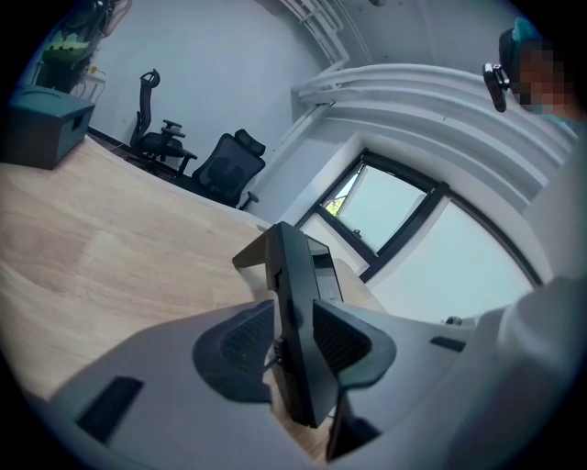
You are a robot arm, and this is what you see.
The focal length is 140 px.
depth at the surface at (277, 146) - 60.7in.
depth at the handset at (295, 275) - 4.7in.
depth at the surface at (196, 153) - 55.1in.
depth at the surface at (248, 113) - 54.4in.
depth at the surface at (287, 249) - 5.0in.
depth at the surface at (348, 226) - 58.4in.
